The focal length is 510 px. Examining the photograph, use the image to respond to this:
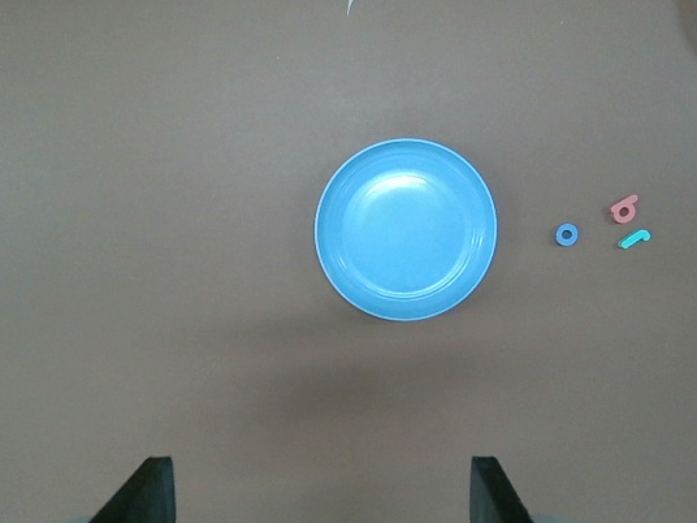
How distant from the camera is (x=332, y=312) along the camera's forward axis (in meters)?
0.585

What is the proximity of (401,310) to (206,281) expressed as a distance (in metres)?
0.226

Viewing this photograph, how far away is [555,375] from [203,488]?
451 millimetres

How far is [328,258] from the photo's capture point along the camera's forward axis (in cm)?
55.5

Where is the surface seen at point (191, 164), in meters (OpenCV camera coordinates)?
(-0.174, -0.108, 0.566)

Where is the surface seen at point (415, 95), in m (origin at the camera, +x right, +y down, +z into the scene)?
(0.073, -0.180, 0.553)

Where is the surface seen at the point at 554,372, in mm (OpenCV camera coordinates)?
(245, 132, 589)

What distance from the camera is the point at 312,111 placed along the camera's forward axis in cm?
55.7

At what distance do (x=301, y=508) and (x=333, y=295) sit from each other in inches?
10.71

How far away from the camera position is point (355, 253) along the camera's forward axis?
569mm

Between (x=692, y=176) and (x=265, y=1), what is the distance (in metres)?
0.507

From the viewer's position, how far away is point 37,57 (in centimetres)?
55.4

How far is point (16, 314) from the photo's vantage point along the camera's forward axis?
59.1 centimetres

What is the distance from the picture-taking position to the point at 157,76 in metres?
0.554

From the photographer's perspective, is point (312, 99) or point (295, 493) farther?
point (295, 493)

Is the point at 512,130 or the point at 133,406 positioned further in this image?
the point at 133,406

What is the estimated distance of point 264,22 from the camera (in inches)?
21.46

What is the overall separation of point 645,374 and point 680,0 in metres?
0.414

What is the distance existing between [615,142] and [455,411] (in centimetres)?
35.7

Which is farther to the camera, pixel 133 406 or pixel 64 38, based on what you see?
pixel 133 406

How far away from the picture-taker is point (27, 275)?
58.5 centimetres
